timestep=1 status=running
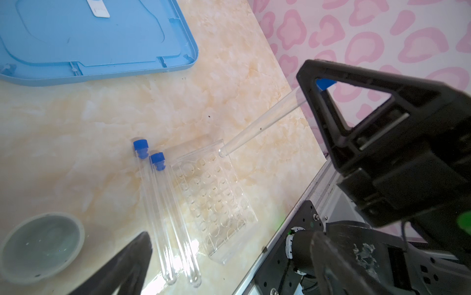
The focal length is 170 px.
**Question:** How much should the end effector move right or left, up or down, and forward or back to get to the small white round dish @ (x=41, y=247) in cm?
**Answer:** left: 15.7, down: 4.4, forward: 2.8

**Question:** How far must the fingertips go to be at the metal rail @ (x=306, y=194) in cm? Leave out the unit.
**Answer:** 33.4

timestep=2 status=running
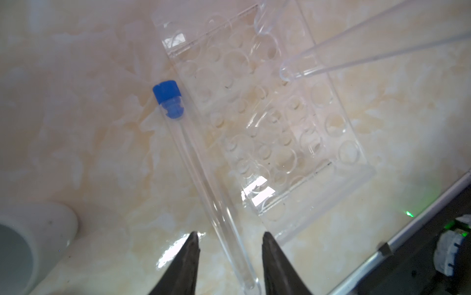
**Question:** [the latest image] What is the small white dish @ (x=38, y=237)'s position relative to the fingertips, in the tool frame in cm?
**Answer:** left: 9.1, up: 1.6, back: 0.8

